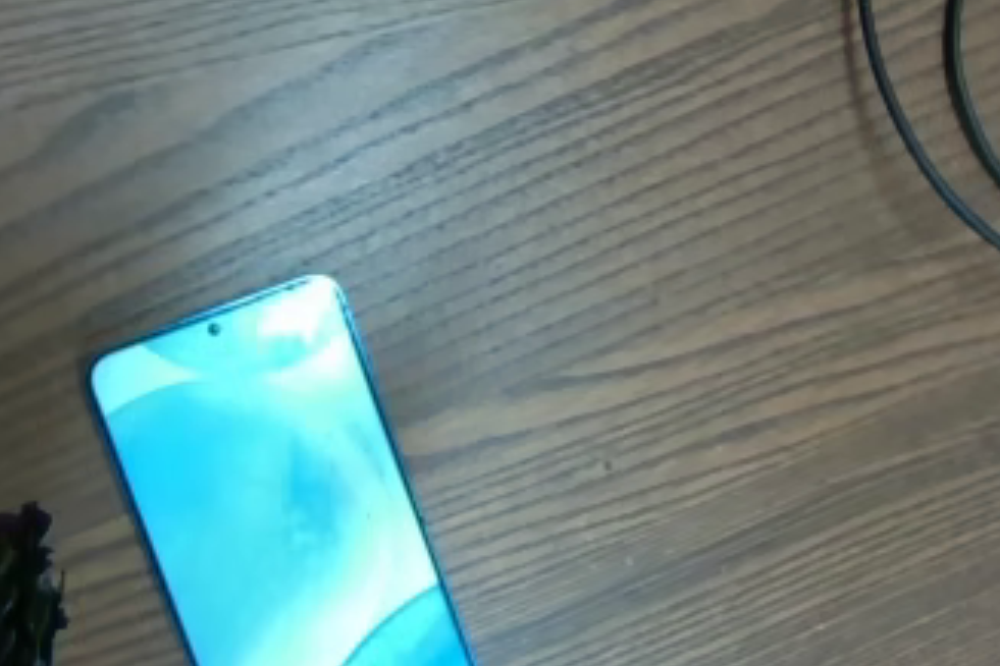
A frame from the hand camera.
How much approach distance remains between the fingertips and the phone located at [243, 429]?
15.9 centimeters in the pointing direction.
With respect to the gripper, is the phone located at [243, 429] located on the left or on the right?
My answer: left.
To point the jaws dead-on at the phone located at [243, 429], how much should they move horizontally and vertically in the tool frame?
Move the gripper 8.2 centimeters left and 10.7 centimeters down.
